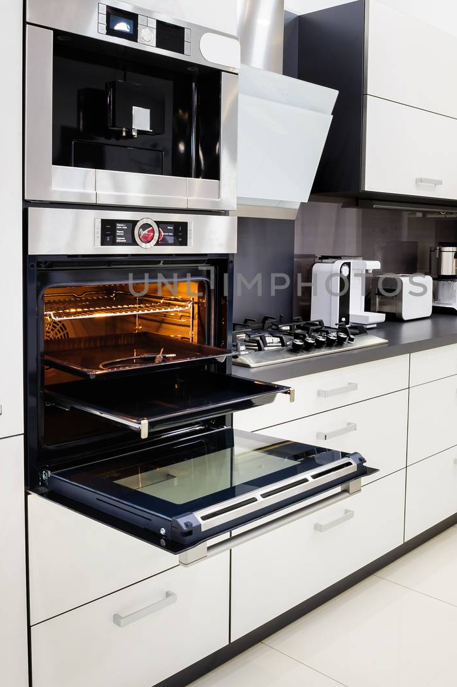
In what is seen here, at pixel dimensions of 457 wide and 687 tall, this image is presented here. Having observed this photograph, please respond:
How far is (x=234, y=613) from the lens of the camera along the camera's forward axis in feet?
6.43

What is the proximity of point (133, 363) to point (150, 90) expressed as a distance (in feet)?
2.02

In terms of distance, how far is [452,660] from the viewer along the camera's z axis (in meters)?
2.05

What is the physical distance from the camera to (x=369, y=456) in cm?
234

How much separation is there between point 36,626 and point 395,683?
1.02 m

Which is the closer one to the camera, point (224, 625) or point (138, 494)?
point (138, 494)

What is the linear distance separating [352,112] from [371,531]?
4.96 feet

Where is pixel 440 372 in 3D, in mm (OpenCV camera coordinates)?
(823, 113, 2643)

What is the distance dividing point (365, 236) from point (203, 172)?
163 centimetres

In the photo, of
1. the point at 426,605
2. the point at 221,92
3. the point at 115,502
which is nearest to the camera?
the point at 115,502

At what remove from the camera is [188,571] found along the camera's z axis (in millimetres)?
1817

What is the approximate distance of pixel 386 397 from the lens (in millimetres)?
2382

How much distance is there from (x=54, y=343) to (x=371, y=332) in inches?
52.9

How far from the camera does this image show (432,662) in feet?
6.72

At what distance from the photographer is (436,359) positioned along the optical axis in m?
2.61

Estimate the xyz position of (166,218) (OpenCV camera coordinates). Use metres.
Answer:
(-0.14, -0.29, 1.57)

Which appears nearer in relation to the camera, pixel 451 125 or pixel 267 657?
pixel 267 657

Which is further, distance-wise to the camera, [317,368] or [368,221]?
[368,221]

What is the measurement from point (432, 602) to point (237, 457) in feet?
4.26

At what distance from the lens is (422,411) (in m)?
2.57

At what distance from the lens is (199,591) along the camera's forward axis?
184 centimetres

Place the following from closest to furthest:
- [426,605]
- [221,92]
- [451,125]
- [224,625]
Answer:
[221,92]
[224,625]
[426,605]
[451,125]

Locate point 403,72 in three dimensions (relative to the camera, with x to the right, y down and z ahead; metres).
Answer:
(0.69, -1.07, 2.59)
